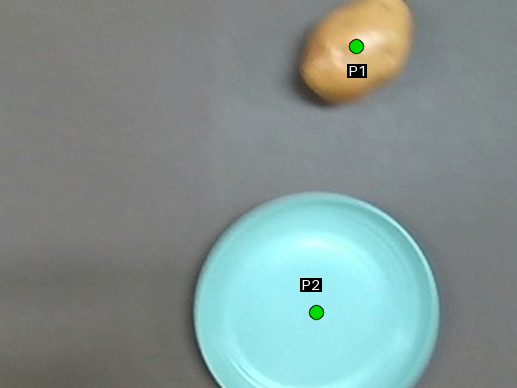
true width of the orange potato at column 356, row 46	9.2 cm
